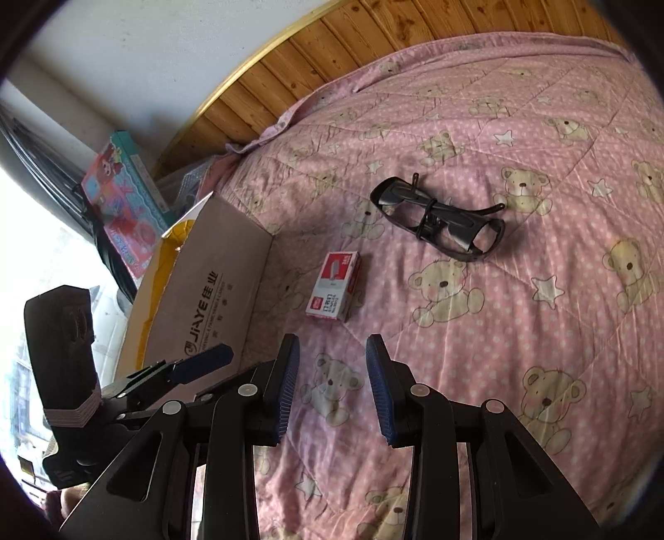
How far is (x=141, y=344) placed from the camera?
0.36 m

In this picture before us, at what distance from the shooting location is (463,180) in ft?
0.73

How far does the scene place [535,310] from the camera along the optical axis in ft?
0.46

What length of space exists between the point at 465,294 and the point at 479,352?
48 millimetres

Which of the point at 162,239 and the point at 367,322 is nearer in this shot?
the point at 367,322

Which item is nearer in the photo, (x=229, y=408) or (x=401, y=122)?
(x=229, y=408)

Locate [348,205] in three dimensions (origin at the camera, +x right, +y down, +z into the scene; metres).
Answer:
(0.025, -0.087, 0.313)

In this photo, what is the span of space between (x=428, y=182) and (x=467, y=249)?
10.8 centimetres

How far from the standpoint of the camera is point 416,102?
336mm

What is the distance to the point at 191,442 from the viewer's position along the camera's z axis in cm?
6.1

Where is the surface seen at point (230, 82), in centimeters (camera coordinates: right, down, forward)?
(-25.8, -50.3, 49.1)

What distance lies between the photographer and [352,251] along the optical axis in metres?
0.26

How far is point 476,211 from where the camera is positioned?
0.19 metres

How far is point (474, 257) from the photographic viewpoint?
0.594 ft

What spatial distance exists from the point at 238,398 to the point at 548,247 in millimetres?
227

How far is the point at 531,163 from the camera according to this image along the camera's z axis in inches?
7.08

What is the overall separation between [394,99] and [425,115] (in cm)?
10.9

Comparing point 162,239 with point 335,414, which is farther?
point 162,239

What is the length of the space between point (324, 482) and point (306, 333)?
15.1cm

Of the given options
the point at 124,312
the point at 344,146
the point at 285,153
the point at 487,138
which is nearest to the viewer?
the point at 487,138

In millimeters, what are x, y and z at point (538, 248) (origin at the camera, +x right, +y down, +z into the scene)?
(168, -22, 153)

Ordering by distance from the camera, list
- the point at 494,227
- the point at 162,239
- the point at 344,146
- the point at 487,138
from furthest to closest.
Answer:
1. the point at 162,239
2. the point at 344,146
3. the point at 487,138
4. the point at 494,227

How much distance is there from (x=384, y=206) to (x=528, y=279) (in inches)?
6.46
